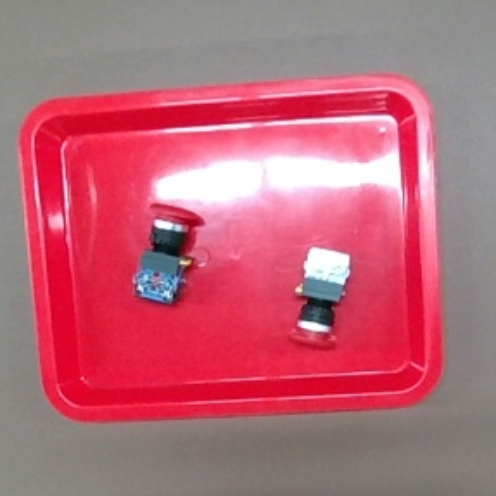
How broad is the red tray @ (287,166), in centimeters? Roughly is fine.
Probably around 33 centimeters.
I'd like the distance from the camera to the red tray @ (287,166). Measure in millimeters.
557 millimeters, roughly.
